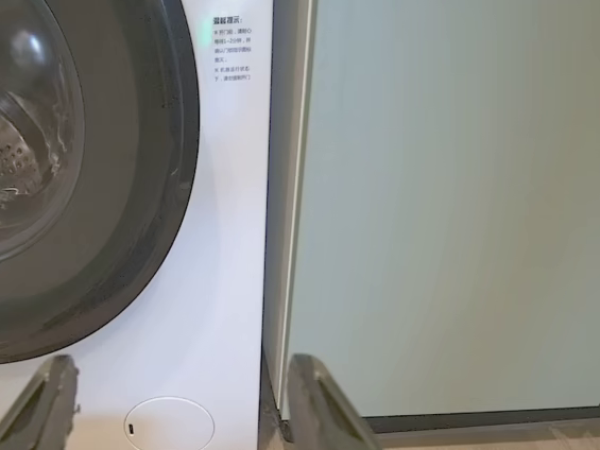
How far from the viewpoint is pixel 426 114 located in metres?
0.52

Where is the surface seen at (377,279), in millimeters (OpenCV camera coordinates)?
(79, 59, 588)

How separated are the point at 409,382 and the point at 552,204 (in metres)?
0.25

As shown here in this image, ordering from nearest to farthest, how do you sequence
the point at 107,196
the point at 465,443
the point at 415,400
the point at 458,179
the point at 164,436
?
1. the point at 107,196
2. the point at 458,179
3. the point at 164,436
4. the point at 415,400
5. the point at 465,443

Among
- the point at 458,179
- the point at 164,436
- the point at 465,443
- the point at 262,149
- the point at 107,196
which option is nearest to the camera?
the point at 107,196

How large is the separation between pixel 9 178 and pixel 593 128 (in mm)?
553

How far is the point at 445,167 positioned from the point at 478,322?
20.2 cm

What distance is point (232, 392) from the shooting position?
0.60 metres

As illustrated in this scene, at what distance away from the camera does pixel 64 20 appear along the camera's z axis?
1.239 ft

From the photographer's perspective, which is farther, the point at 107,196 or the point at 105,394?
the point at 105,394

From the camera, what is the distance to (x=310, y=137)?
0.50 meters

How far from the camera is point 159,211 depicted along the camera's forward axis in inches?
17.27

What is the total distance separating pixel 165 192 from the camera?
0.43 metres

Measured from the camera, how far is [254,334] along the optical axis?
57.2 centimetres

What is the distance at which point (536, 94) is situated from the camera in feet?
1.76

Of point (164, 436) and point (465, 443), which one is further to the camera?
point (465, 443)

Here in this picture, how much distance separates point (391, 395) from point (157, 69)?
0.48m

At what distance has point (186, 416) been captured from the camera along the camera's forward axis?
60.7 centimetres

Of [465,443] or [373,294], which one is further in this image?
[465,443]

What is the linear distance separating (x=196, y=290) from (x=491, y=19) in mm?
351

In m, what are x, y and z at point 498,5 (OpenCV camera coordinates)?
(0.157, -0.178, 0.494)

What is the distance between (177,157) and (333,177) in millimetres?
164

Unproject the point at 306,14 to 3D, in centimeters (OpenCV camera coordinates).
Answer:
(0.2, -17.1, 45.8)
